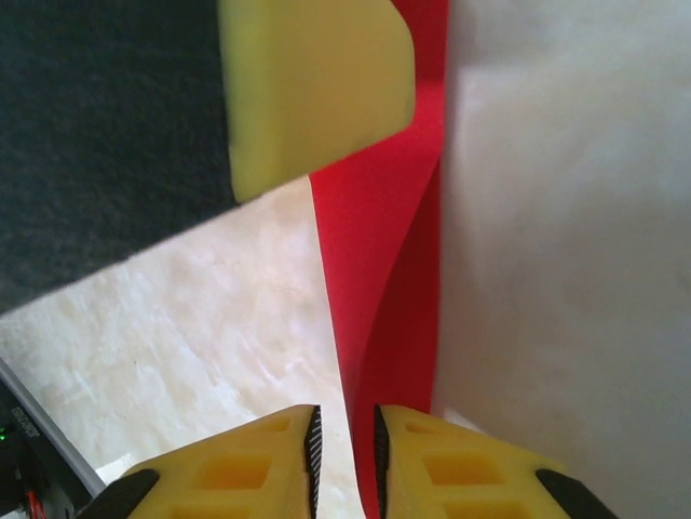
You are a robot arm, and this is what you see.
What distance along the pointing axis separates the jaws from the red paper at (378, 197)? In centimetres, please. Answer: 2.9
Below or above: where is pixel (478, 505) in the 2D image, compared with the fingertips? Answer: below
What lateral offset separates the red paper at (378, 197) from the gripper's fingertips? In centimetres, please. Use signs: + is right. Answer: +0.7
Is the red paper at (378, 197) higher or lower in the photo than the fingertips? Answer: higher
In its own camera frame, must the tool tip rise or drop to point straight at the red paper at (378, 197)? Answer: up
